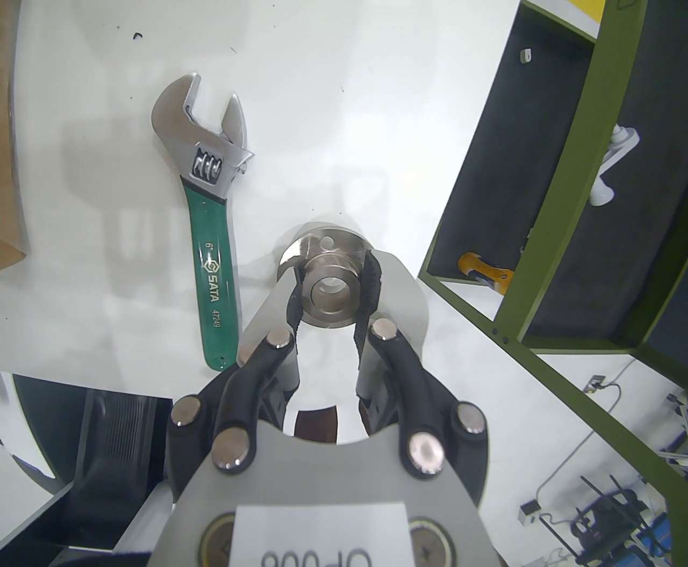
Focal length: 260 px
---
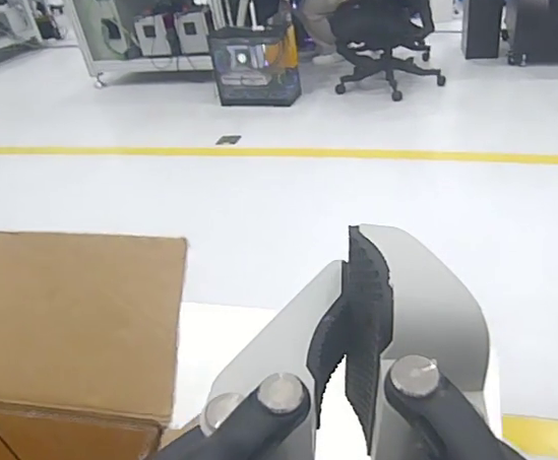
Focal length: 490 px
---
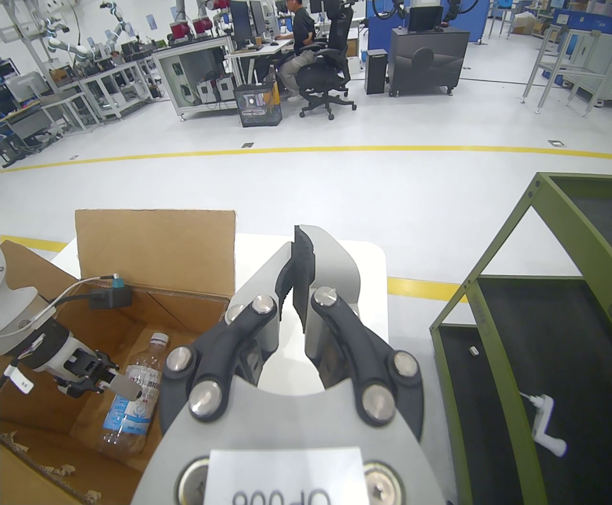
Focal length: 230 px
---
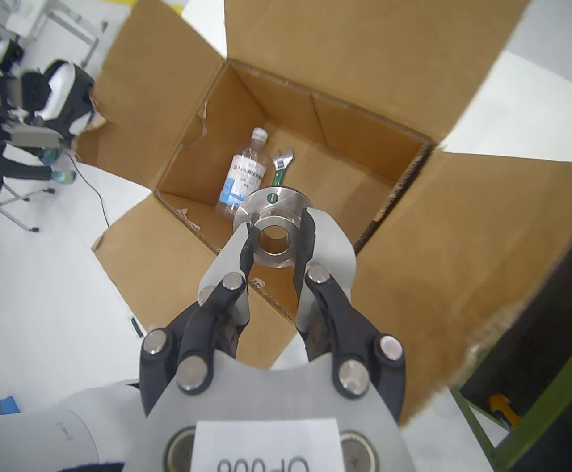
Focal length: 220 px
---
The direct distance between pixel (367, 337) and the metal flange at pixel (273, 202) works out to nine centimetres.
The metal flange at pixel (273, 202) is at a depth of fourteen centimetres.
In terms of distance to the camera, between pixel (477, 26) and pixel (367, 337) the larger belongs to pixel (477, 26).
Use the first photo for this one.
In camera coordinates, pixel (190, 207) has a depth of thirteen centimetres.
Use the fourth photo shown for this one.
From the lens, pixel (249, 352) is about twenty-three centimetres away.
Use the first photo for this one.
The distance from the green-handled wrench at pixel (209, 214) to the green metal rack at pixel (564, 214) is forty-four centimetres.
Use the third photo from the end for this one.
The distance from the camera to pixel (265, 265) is one hundred seventy-five centimetres.
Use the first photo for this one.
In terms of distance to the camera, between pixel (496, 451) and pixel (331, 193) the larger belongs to pixel (496, 451).
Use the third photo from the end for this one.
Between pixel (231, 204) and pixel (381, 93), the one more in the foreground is pixel (231, 204).
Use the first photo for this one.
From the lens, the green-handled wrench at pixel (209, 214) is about thirteen centimetres away.
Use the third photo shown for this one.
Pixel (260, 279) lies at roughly ten centimetres from the camera.
